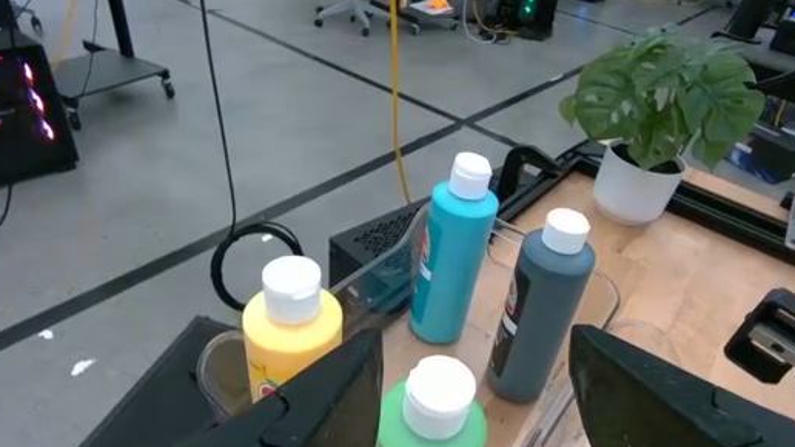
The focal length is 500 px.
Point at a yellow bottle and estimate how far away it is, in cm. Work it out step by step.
Pixel: (293, 313)
Endpoints: (244, 331), (341, 319)
Size in the image = √((341 - 244)² + (331 - 319)²) = 98 px
True size ≈ 4.7 cm
Distance from the camera = focal length · true size / size in the image = 500 · 4.7 / 98 = 24.0 cm
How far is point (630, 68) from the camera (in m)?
0.523
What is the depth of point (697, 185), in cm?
72.3
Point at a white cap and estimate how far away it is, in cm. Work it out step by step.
Pixel: (441, 386)
Endpoints: (432, 438), (446, 356)
Size in the image = √((446 - 432)² + (438 - 356)²) = 83 px
True size ≈ 3.3 cm
Distance from the camera = focal length · true size / size in the image = 500 · 3.3 / 83 = 19.9 cm
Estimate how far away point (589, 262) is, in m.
0.327
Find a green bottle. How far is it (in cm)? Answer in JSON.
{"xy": [433, 424], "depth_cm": 19.9}
